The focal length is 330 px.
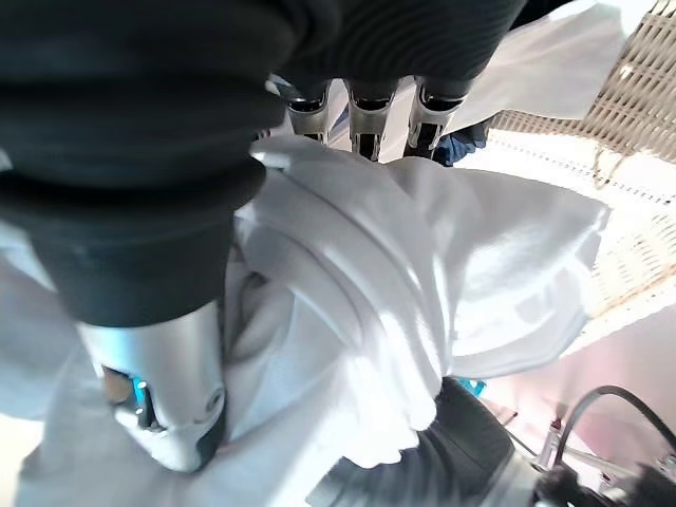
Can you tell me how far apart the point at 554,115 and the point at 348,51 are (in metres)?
0.351

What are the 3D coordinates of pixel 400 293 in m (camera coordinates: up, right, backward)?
(-0.006, 0.021, -0.087)

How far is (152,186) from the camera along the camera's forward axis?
0.050 metres

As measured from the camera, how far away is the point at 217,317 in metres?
0.072

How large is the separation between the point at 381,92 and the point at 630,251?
0.389 m

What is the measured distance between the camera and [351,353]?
8.5 centimetres

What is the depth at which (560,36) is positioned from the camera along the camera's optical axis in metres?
0.253

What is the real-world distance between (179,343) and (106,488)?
5.7 centimetres

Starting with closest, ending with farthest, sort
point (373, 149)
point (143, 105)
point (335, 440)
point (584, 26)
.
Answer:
1. point (143, 105)
2. point (335, 440)
3. point (373, 149)
4. point (584, 26)

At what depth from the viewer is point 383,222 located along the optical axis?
0.089m

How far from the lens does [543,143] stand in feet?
1.149

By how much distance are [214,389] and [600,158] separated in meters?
0.413

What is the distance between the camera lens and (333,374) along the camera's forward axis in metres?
0.085

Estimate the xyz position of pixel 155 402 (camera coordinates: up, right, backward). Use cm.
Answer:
(-2.9, -3.6, -7.3)

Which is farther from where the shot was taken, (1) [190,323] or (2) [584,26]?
(2) [584,26]

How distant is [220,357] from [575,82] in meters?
0.372

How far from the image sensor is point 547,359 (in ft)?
0.425

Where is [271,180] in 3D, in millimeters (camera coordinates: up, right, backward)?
(25, -14, -93)

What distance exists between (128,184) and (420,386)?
8.7 cm

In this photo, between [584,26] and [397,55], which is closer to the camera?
[397,55]

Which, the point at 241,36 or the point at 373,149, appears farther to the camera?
the point at 373,149

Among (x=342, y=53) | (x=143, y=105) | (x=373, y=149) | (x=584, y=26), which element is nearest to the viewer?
(x=143, y=105)

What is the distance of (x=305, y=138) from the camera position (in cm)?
10.0
